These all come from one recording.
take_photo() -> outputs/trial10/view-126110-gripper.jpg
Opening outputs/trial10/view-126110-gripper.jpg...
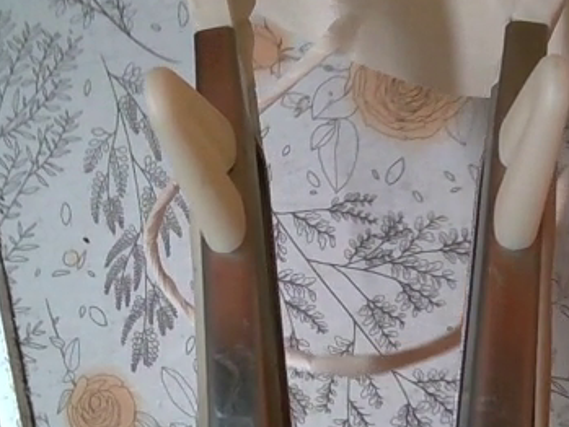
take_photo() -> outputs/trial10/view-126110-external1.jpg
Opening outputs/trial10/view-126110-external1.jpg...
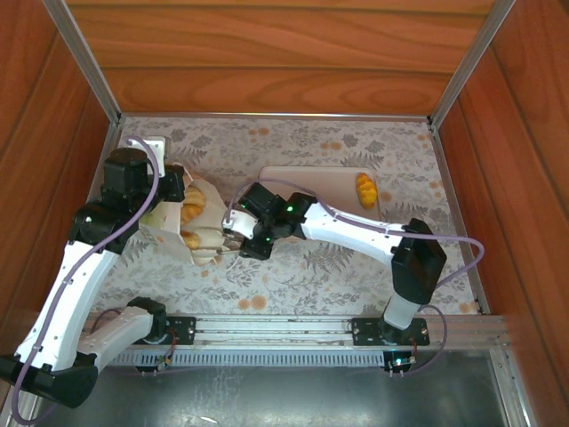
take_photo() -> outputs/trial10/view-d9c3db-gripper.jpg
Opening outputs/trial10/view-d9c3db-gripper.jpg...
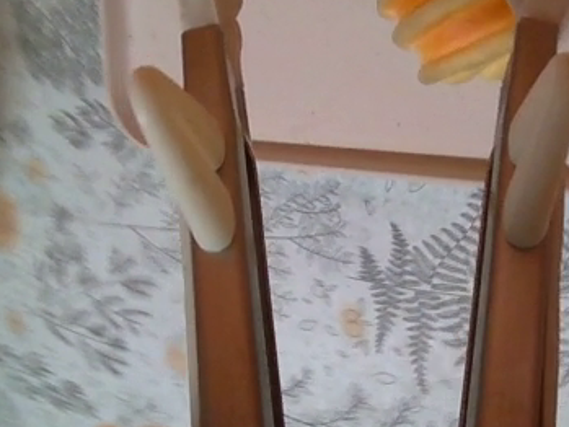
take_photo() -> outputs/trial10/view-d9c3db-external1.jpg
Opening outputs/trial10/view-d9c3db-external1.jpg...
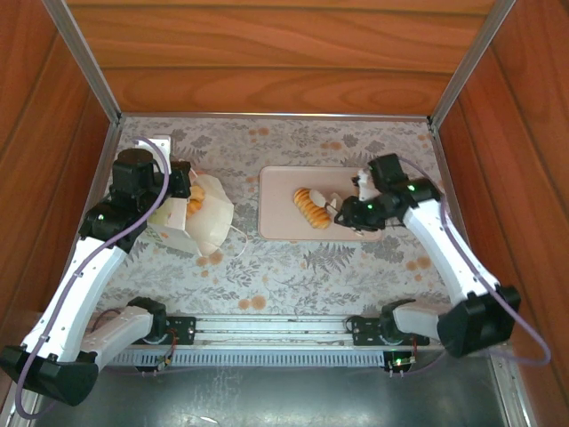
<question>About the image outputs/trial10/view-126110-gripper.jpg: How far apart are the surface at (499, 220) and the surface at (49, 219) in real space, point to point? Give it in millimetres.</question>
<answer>198 millimetres</answer>
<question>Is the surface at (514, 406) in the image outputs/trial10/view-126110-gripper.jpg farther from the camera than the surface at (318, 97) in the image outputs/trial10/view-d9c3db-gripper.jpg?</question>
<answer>No</answer>
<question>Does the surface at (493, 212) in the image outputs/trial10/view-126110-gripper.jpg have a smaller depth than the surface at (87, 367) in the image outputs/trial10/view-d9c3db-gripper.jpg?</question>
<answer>Yes</answer>
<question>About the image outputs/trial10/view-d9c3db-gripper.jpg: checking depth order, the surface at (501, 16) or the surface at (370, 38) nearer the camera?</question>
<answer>The surface at (501, 16)</answer>
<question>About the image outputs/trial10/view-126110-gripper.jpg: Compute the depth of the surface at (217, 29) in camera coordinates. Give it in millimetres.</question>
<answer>98 millimetres</answer>
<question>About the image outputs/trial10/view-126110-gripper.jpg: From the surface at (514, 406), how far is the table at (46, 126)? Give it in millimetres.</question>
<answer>215 millimetres</answer>
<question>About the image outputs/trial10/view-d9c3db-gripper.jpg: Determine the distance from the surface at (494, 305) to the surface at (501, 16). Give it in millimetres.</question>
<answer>140 millimetres</answer>
